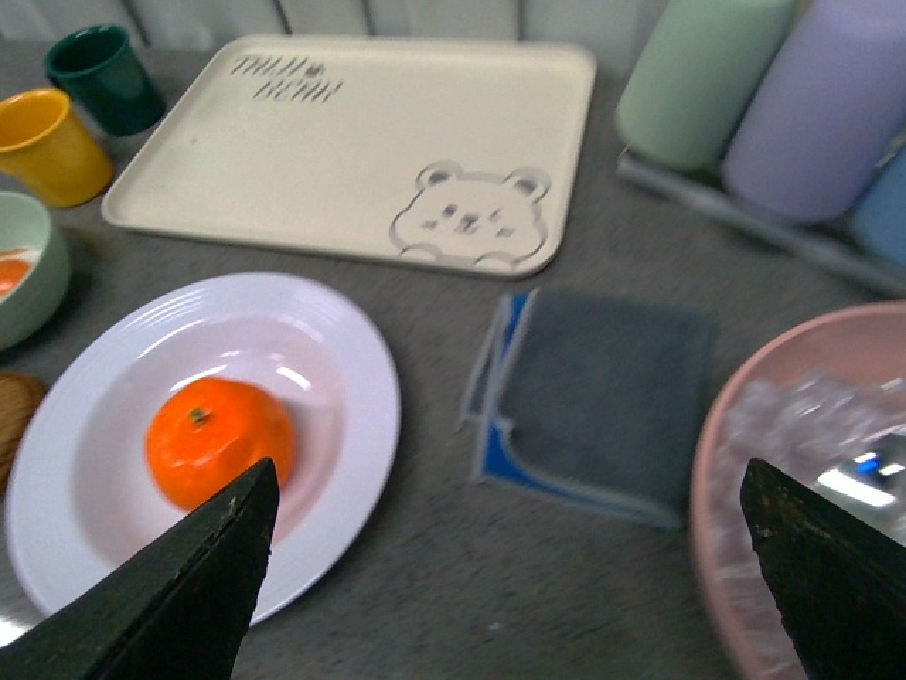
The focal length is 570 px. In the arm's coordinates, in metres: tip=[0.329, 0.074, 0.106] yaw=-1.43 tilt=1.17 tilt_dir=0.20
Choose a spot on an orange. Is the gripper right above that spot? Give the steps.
Orange: pixel (218, 425)
Spot straight below the gripper: (526, 658)
Error right in the image ≈ -0.148 m
Error up in the image ≈ 0.096 m
Image right, in the arm's axes = (cos(yaw), sin(yaw)) = (cos(-1.43), sin(-1.43)) = (0.140, -0.990)
Image up, in the arm's axes = (-sin(yaw), cos(yaw)) = (0.990, 0.140)
Move = error right × image right + error up × image up = -0.148 × (0.140, -0.990) + 0.096 × (0.990, 0.140) = (0.074, 0.160) m
Goal = tip + move = (0.329, 0.074) + (0.074, 0.160) = (0.403, 0.234) m
Length of the move = √(0.074² + 0.160²) = 0.176 m
Lined up (within 0.02 m)? 0.176 ≥ 0.02, so no
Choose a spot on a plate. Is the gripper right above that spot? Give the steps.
Plate: pixel (87, 503)
Spot straight below the gripper: (526, 658)
Error right in the image ≈ -0.233 m
Error up in the image ≈ 0.070 m
Image right, in the arm's axes = (cos(yaw), sin(yaw)) = (cos(-1.43), sin(-1.43)) = (0.140, -0.990)
Image up, in the arm's axes = (-sin(yaw), cos(yaw)) = (0.990, 0.140)
Move = error right × image right + error up × image up = -0.233 × (0.140, -0.990) + 0.070 × (0.990, 0.140) = (0.037, 0.240) m
Goal = tip + move = (0.329, 0.074) + (0.037, 0.240) = (0.366, 0.314) m
Length of the move = √(0.037² + 0.240²) = 0.243 m
Lined up (within 0.02 m)? 0.243 ≥ 0.02, so no
